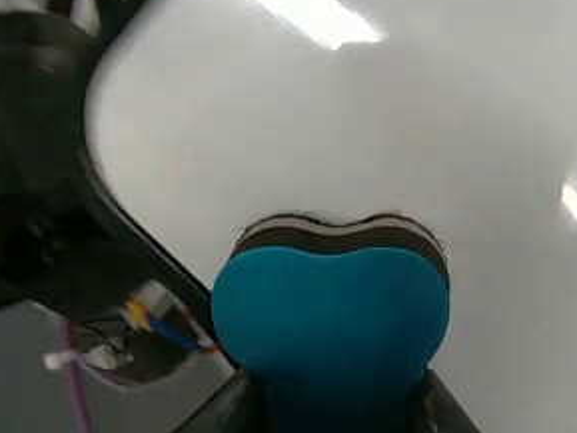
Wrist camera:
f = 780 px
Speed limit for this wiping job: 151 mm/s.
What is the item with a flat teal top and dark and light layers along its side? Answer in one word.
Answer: Eraser
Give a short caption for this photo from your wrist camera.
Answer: Blue eraser against a whiteboard
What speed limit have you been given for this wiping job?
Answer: The speed limit for this wiping job is 151 mm/s.
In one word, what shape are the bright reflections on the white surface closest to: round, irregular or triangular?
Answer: Irregular
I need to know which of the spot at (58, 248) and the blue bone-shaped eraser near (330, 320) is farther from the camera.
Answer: the spot at (58, 248)
